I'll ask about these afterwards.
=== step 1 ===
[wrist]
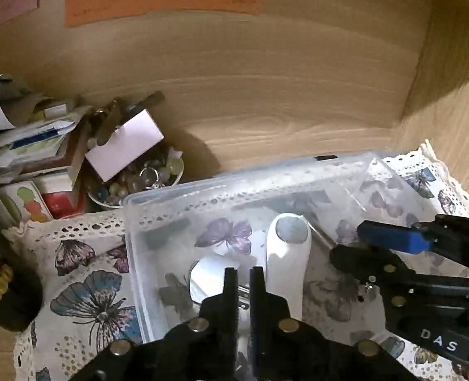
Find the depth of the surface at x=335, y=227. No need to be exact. 10 in.
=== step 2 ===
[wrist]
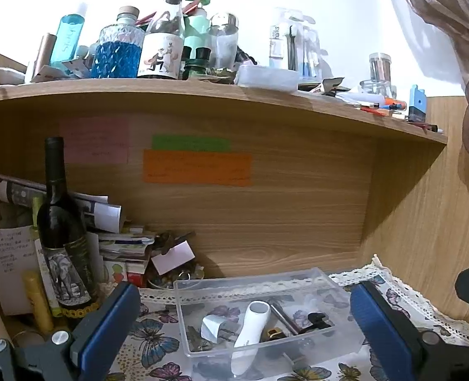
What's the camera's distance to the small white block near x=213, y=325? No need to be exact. 13 in.
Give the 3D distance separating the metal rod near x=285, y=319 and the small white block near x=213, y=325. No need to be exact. 5 in.
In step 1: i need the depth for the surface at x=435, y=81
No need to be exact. 12 in.
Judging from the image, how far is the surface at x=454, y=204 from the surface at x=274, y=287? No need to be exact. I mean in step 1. 14 in.
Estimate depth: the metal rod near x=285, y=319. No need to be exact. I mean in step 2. 15 in.
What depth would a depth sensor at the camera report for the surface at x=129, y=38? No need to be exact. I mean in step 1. 8 in.
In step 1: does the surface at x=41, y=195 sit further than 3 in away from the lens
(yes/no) Yes.
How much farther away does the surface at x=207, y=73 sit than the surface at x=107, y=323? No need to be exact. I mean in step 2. 9 in.
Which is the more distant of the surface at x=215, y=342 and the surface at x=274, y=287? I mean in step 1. The surface at x=274, y=287.
